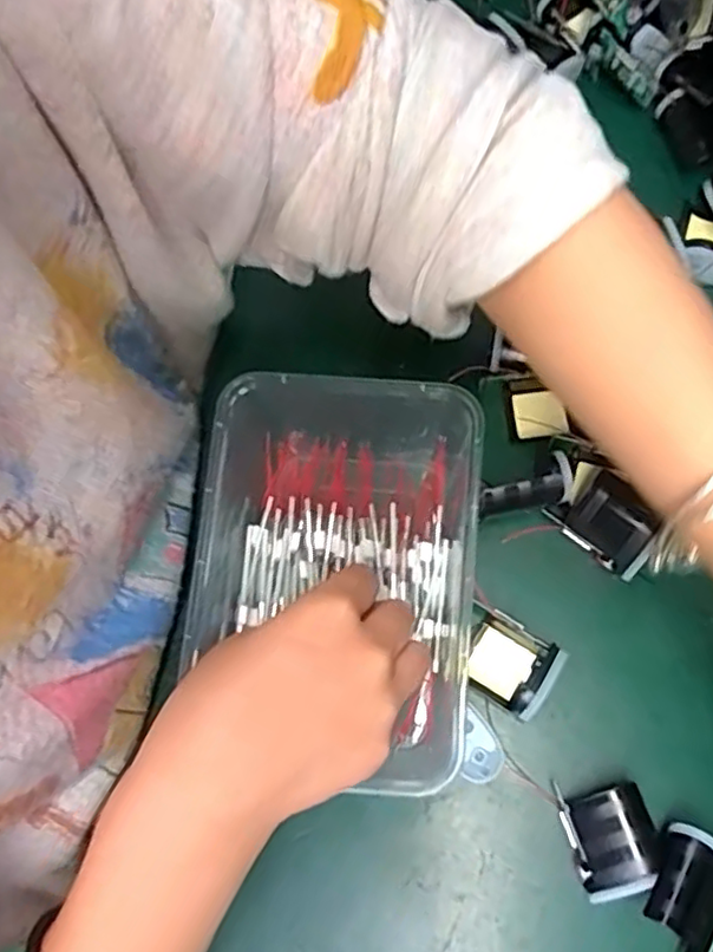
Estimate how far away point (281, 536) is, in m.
0.287
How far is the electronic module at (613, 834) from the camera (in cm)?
31.2
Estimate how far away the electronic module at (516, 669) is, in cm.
33.0
